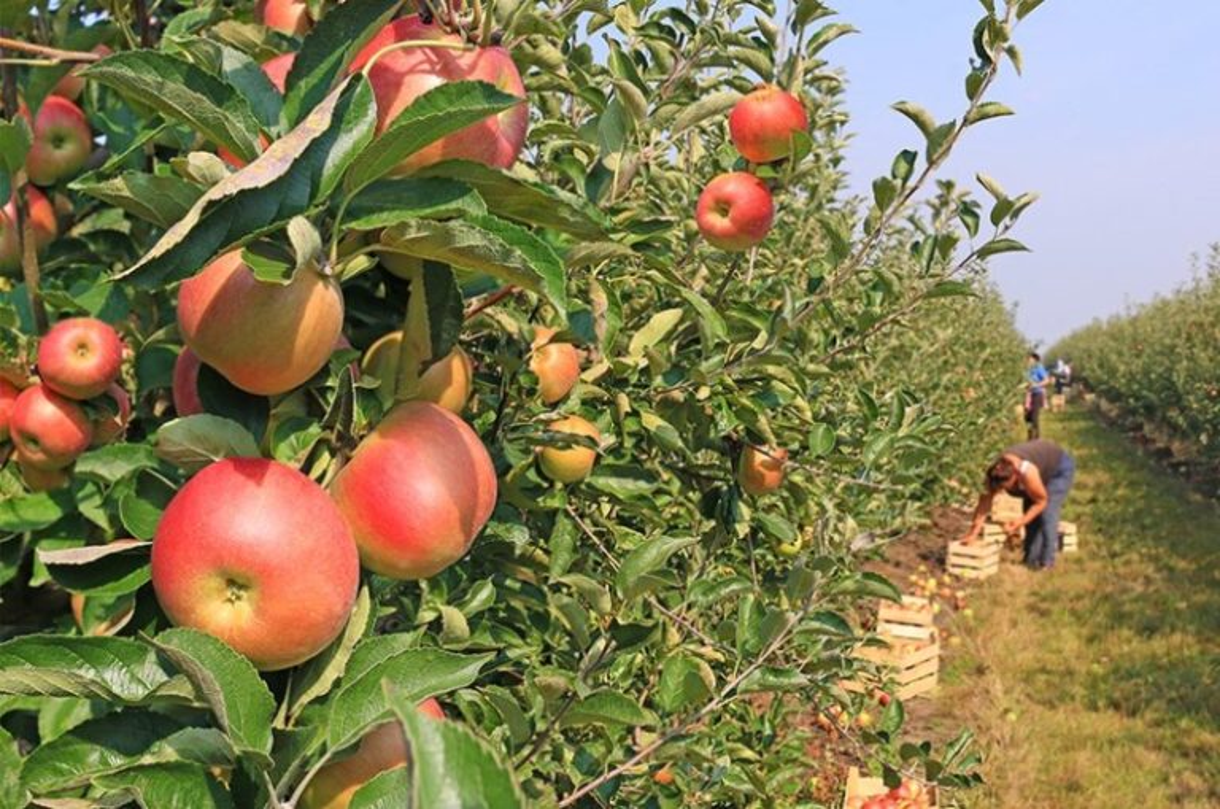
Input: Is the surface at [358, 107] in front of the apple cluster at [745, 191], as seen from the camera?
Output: yes
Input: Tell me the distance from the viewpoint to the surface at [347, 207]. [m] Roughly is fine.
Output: 0.88 meters
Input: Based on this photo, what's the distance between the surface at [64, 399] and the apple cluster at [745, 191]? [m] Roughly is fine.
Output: 0.63 meters
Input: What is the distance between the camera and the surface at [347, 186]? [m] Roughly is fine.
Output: 0.86 meters
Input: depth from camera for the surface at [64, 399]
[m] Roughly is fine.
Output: 1.13 meters
